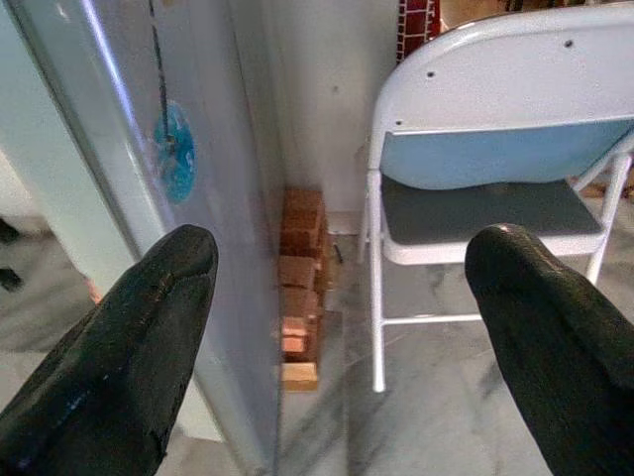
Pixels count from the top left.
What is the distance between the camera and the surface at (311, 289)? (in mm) 916 mm
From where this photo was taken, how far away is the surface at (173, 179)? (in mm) 305 mm
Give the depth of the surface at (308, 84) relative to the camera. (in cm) 99.6 cm
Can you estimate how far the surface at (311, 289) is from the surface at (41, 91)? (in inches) 28.8 in
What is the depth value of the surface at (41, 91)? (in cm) 23.0 cm
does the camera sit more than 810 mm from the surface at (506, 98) no
